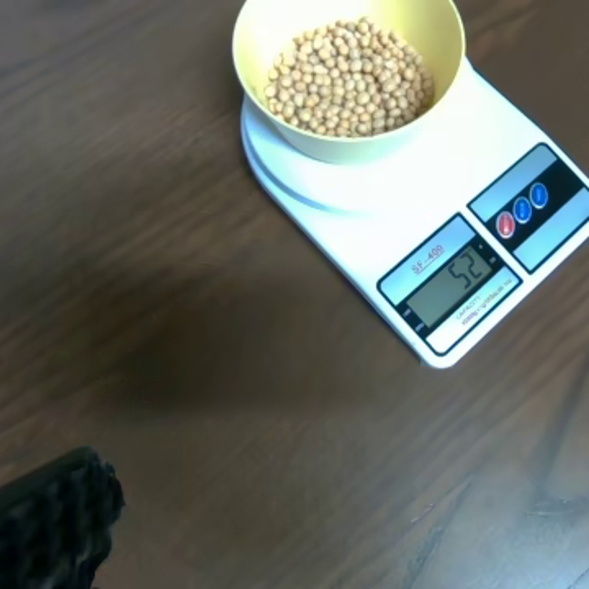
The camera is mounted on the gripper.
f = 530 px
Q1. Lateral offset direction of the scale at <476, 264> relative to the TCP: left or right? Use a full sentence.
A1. With the gripper as reference, the scale at <476, 264> sits to the right.

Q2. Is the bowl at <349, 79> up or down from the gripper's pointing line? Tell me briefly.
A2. Move up.

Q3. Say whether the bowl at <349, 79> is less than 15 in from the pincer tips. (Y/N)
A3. Y

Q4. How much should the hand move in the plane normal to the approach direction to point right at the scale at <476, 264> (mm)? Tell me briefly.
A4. It's 59 mm to the right and 46 mm down.

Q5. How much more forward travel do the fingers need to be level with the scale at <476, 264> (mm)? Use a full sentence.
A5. Along the tool axis, the scale at <476, 264> sits beyond the tool tip by 212 mm.

